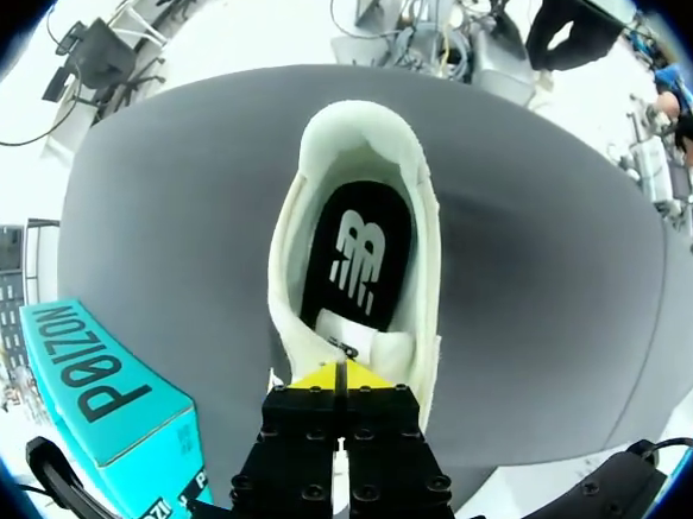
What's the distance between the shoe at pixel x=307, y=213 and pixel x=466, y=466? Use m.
0.281
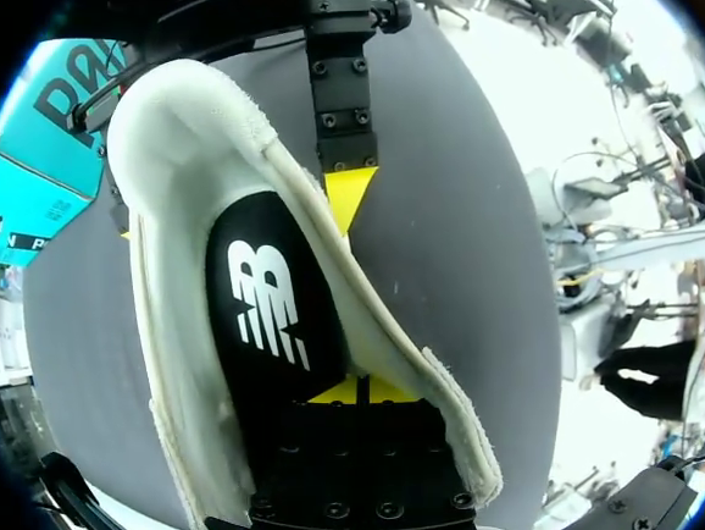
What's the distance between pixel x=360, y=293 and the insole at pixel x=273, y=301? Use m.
0.045
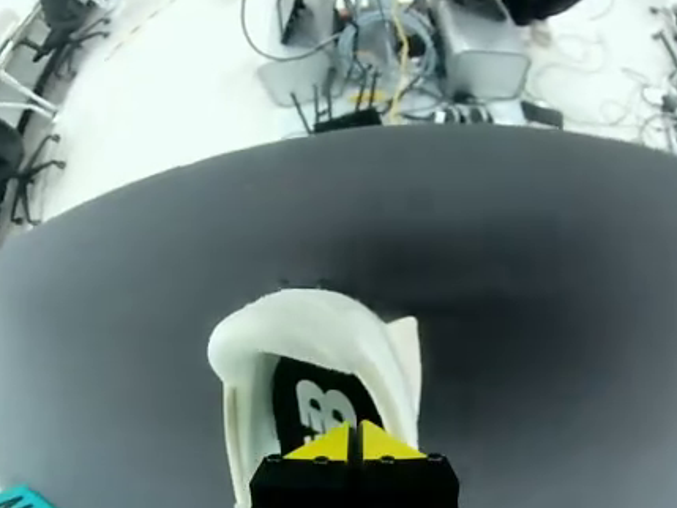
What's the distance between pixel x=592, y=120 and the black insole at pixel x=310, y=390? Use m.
1.379
